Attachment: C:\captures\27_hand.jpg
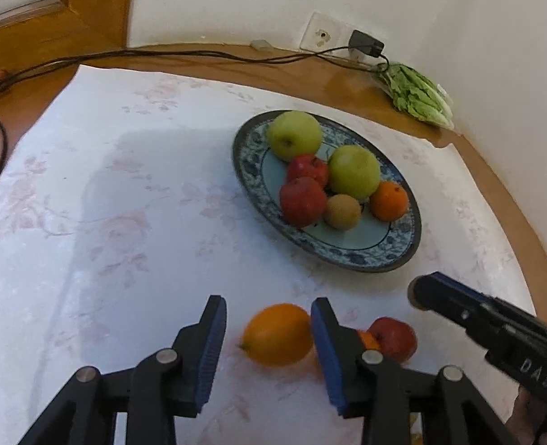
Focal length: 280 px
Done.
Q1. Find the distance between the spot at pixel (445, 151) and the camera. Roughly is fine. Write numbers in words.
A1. four hundred twenty-five millimetres

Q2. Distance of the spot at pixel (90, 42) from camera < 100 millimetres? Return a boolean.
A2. false

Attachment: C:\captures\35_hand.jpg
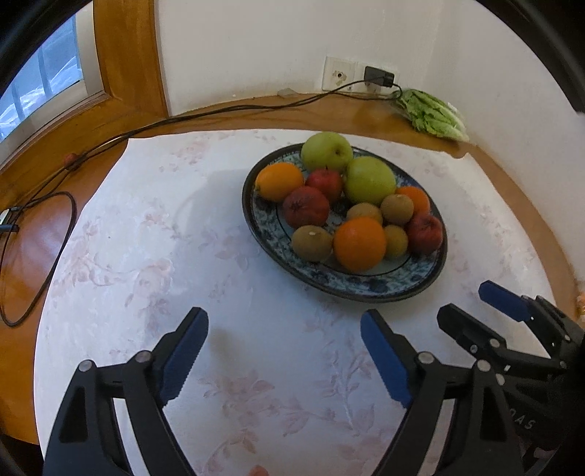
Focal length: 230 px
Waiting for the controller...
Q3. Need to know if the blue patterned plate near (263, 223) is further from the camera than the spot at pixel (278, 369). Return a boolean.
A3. true

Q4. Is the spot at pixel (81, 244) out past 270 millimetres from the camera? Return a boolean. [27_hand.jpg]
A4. false

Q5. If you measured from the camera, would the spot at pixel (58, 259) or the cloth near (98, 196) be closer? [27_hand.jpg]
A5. the spot at pixel (58, 259)

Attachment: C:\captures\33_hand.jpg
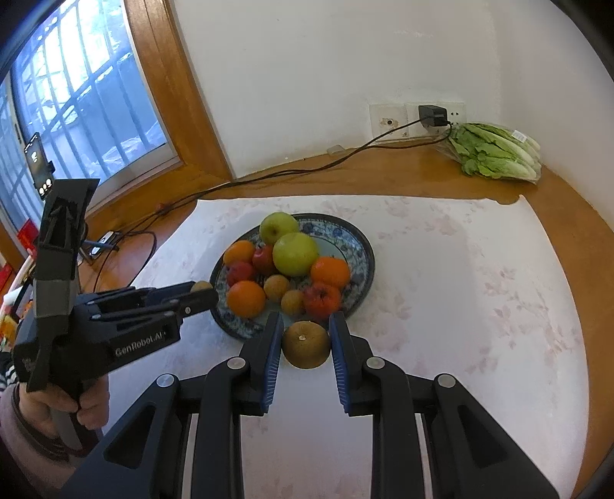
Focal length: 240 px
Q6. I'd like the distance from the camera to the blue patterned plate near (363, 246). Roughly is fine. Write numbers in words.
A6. two hundred forty millimetres

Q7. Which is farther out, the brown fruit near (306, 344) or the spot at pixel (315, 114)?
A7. the spot at pixel (315, 114)

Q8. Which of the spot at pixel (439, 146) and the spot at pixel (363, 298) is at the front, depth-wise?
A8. the spot at pixel (363, 298)

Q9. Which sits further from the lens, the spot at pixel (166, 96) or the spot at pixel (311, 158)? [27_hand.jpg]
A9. the spot at pixel (166, 96)

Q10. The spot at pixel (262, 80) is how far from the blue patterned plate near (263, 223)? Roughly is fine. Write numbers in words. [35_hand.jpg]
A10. three hundred seventy millimetres

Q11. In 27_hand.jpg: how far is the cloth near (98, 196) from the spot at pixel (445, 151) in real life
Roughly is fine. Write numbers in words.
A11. five hundred seventeen millimetres

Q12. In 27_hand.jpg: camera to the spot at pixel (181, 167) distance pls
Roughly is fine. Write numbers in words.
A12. one hundred ninety-five millimetres

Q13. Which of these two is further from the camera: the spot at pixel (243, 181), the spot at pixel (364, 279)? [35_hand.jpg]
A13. the spot at pixel (243, 181)

